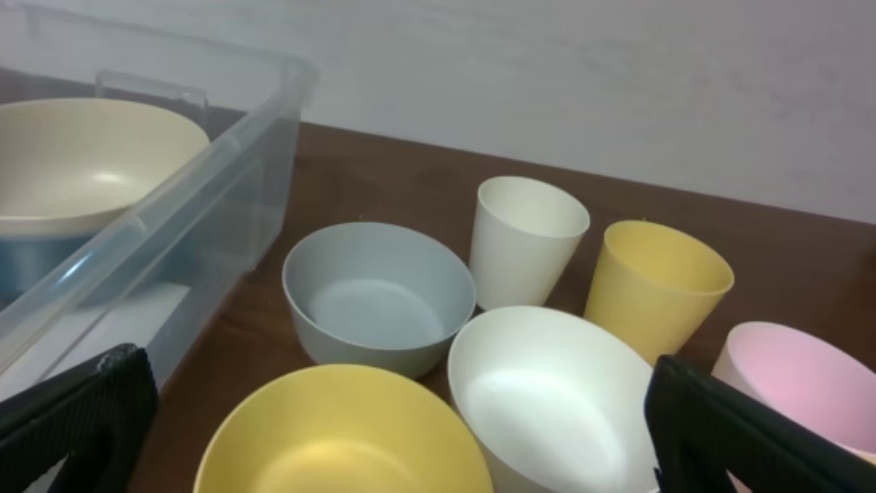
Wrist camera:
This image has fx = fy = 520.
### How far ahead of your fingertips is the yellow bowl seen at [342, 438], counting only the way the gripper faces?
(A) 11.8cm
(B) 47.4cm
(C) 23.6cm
(A)

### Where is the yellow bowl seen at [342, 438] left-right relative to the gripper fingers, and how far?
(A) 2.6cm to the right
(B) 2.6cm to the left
(B)

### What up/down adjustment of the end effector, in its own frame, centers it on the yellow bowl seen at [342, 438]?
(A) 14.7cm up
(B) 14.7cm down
(B)

